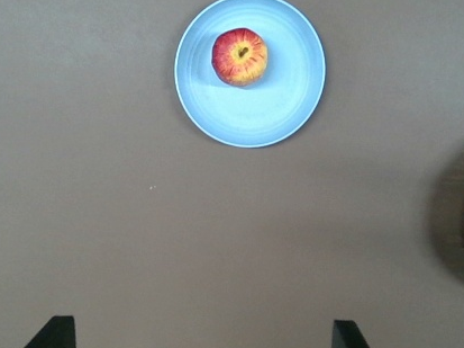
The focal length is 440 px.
Comparing the blue plate at [258, 114] and the apple, the physically smaller object is the apple.
The way the apple must go, vertically in the frame, to land at the blue plate at [258, 114] is down.
